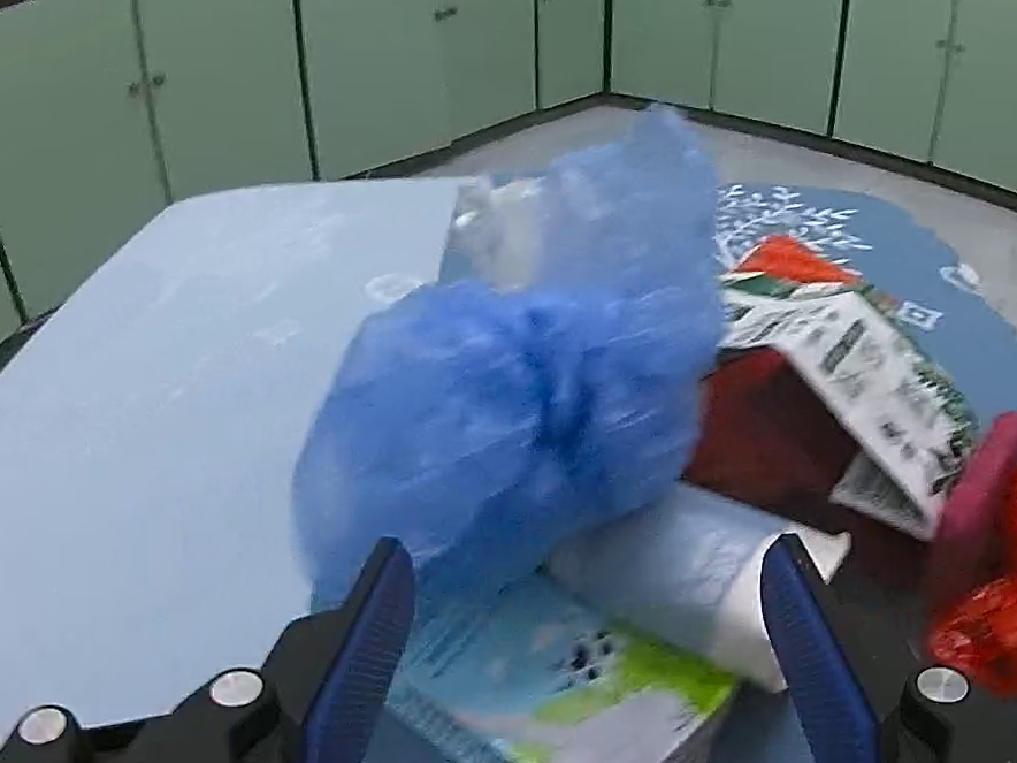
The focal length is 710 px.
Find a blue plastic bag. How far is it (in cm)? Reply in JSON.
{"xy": [487, 425], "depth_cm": 14.6}
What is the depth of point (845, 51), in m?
2.015
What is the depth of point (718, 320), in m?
0.170
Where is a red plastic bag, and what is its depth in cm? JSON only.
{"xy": [1011, 633], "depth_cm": 16.2}
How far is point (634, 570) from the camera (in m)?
0.166
